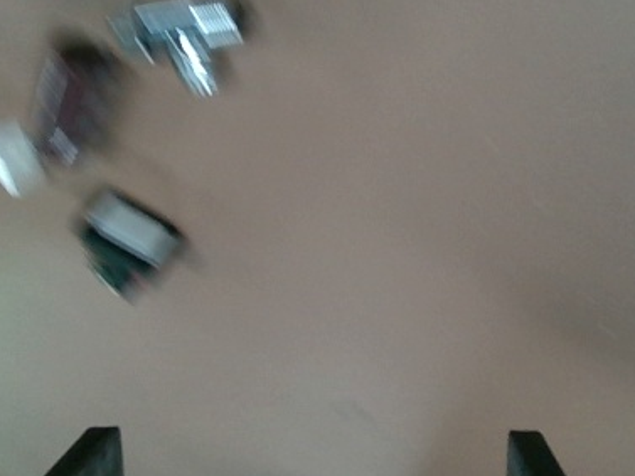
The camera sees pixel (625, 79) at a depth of 0.26 metres.
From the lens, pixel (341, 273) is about 0.37 metres away.
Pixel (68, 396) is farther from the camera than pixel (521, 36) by 0.25 metres.
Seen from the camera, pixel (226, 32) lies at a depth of 0.29 metres.
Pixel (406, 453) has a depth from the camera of 0.45 metres.
